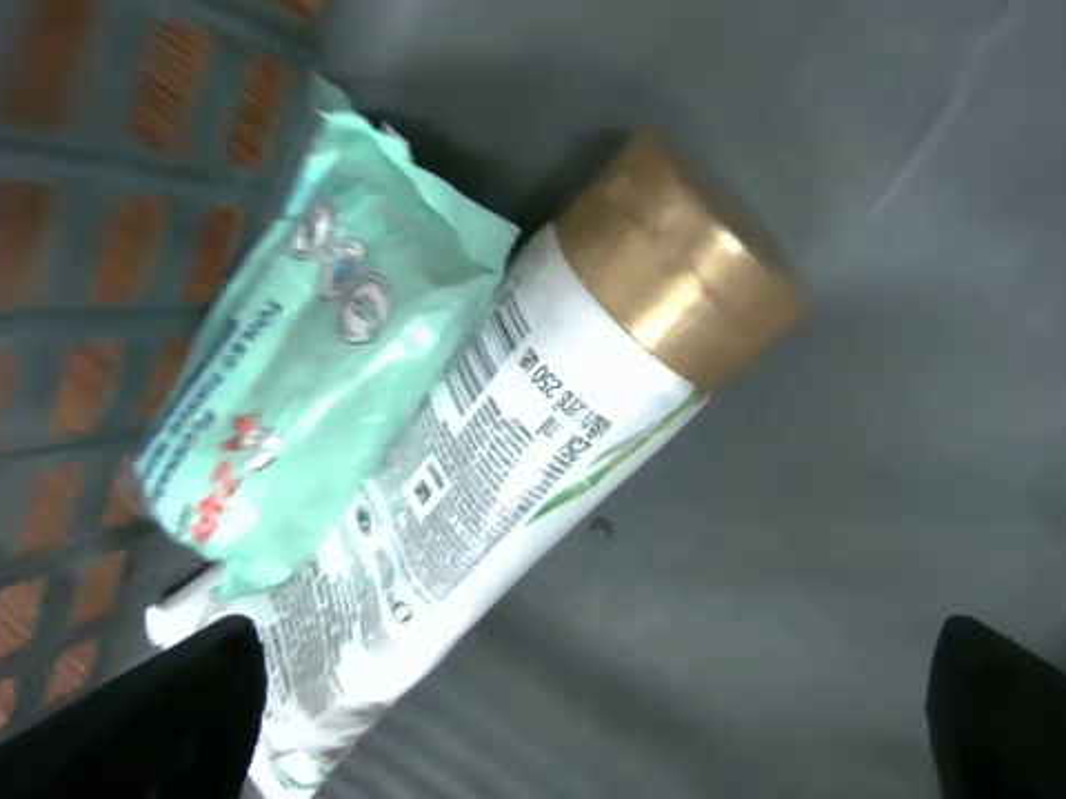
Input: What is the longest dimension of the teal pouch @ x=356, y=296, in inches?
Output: 4.0 inches
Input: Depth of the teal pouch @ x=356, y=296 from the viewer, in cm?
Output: 14.9 centimetres
